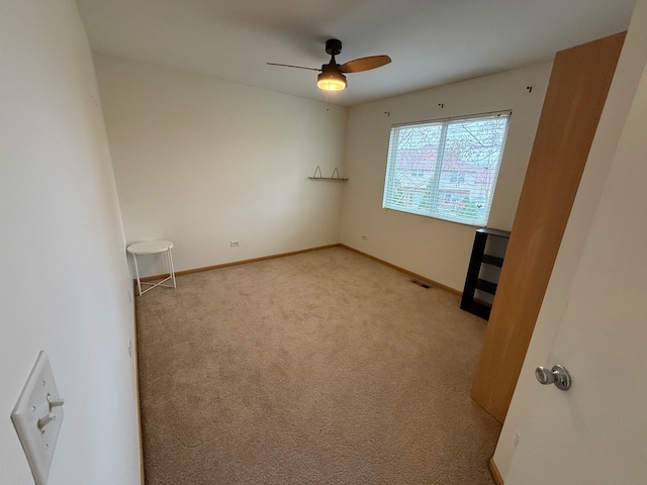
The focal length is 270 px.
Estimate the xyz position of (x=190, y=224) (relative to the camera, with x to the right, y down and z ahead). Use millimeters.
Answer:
(-1766, -235, 3535)

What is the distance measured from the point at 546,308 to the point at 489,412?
37.5 inches

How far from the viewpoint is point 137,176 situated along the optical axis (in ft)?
10.0

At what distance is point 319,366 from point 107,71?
11.6 ft

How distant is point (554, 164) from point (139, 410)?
2670 mm

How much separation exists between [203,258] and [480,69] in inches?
155

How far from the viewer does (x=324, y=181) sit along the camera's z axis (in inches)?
184

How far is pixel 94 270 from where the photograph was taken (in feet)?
3.13

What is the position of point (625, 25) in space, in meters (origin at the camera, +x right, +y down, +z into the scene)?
(2.02, -1.45, 1.78)

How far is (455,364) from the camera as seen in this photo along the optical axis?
216 cm

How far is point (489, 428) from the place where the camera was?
5.34 ft

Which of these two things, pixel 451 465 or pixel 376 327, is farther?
pixel 376 327

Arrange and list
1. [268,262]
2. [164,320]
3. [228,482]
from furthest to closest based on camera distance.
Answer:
[268,262] → [164,320] → [228,482]

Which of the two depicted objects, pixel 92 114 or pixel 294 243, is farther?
pixel 294 243

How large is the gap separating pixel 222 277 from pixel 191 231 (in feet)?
2.42

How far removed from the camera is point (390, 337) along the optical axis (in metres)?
2.45

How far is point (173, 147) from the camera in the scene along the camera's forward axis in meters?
3.19

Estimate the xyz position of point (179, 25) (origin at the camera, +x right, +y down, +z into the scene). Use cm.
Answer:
(-111, -167, 205)

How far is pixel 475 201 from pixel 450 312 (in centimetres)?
131

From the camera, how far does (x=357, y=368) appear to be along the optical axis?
2.06 meters

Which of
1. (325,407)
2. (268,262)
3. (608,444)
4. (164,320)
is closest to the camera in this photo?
(608,444)

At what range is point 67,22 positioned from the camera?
1258 mm

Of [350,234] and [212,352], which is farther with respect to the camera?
[350,234]
